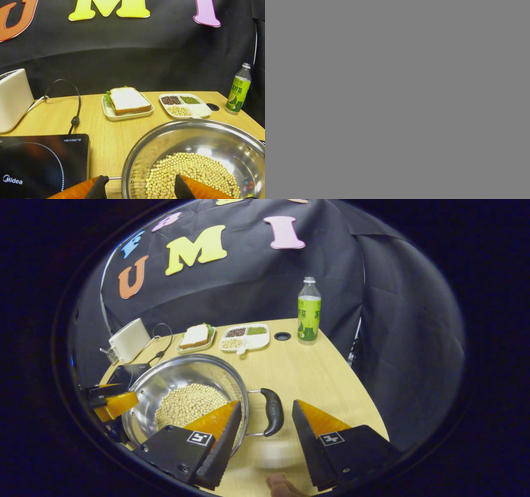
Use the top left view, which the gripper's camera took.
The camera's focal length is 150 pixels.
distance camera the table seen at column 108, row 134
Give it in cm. Approximately 31.5 centimetres.
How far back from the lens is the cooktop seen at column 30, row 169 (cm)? Approximately 15.0 centimetres.
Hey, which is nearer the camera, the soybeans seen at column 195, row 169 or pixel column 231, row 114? The soybeans seen at column 195, row 169.
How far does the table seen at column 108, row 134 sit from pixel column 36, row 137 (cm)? Approximately 16.2 centimetres.
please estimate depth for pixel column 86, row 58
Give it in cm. Approximately 52.4 centimetres.
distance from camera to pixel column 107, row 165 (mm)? Approximately 230 millimetres.
